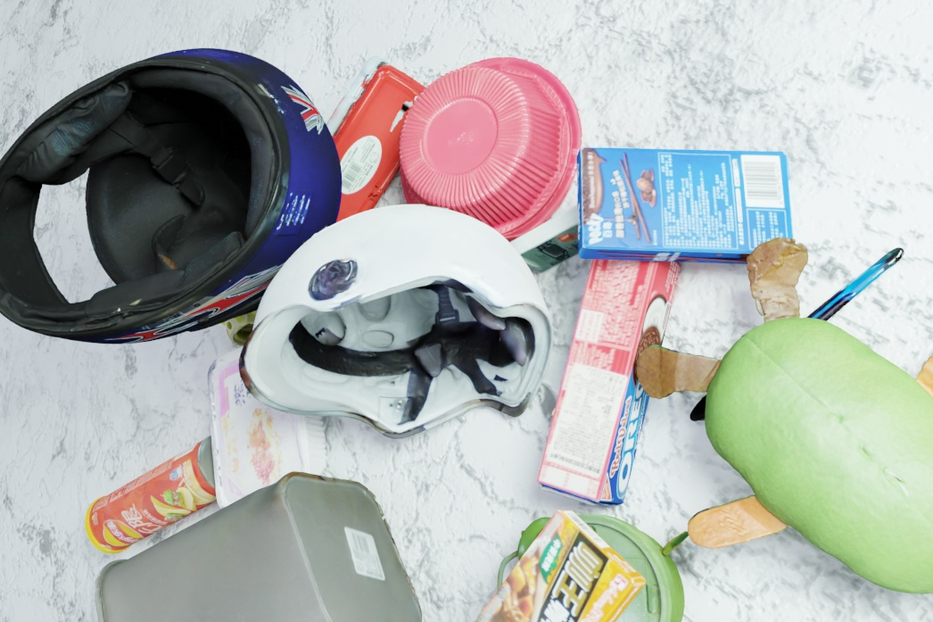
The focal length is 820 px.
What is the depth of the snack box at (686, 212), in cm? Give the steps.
Edge pixels: (578, 202), (789, 208)
True span ~ 16.1 cm
Apparent span = sqrt((789 - 578)**2 + (208 - 202)**2) = 211 px
Depth = focal length * true span / apparent span = 820 * 16.1 / 211 = 62.6 cm
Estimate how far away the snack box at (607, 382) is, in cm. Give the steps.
Edge pixels: (638, 261), (579, 499)
True span ~ 19.7 cm
Apparent span = sqrt((638 - 579)**2 + (499 - 261)**2) = 245 px
Depth = focal length * true span / apparent span = 820 * 19.7 / 245 = 65.9 cm
